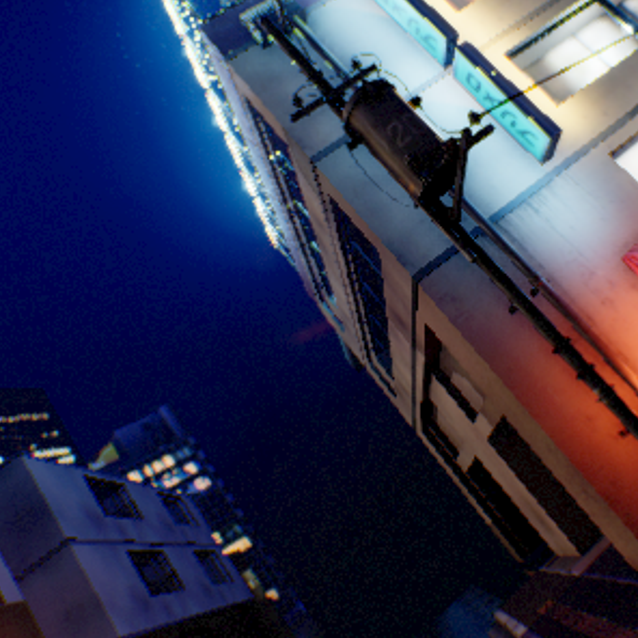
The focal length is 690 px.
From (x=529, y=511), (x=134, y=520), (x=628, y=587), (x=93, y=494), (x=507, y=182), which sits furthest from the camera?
(x=134, y=520)

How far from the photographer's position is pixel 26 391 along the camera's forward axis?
3236 inches

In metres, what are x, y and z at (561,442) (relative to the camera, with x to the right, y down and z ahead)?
(3.79, 1.87, 10.61)

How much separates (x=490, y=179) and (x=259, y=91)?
481 centimetres

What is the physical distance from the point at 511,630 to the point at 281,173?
38.8 ft

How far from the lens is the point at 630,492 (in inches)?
404

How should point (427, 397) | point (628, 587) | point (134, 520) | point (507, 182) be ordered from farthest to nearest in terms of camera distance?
1. point (134, 520)
2. point (427, 397)
3. point (507, 182)
4. point (628, 587)

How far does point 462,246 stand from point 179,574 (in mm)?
22845

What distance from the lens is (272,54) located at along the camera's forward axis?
13462mm

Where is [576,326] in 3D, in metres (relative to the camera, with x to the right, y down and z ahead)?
(4.18, 0.10, 10.74)

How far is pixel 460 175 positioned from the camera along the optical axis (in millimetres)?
7824

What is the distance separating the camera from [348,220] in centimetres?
1484

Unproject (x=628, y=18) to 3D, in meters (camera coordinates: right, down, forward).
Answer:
(7.00, -6.81, 13.93)

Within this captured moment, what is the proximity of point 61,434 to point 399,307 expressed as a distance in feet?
238

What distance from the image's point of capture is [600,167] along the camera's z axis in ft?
38.9

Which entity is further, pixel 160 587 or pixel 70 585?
pixel 160 587

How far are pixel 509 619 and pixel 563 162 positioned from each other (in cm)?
1068

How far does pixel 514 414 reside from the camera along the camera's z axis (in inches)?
462

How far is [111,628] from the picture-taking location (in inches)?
814

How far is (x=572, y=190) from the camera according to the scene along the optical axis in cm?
1178

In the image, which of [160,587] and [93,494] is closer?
[93,494]

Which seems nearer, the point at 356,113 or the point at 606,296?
the point at 356,113

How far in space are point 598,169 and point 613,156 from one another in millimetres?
672
